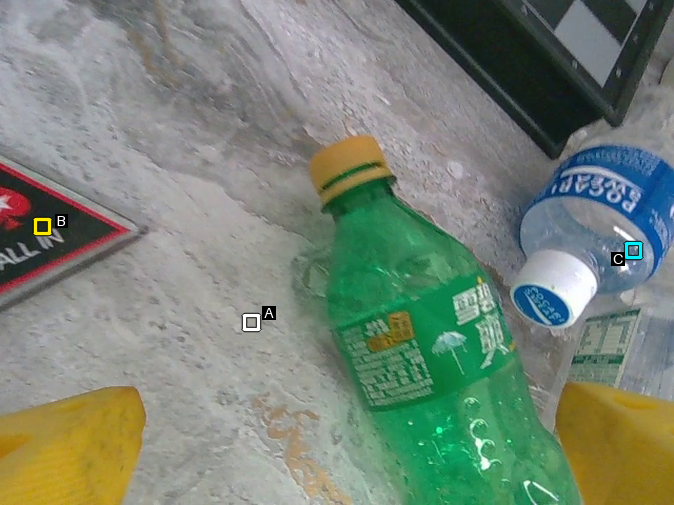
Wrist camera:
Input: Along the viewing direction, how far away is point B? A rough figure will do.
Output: The estimated depth of point B from the camera is 14 centimeters.
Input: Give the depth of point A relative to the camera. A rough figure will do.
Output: The camera sees point A at a depth of 16 centimeters.
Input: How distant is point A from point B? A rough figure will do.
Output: Point B and point A are 8 centimeters apart.
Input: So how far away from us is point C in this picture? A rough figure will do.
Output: By my estimate, point C is 18 centimeters from the camera.
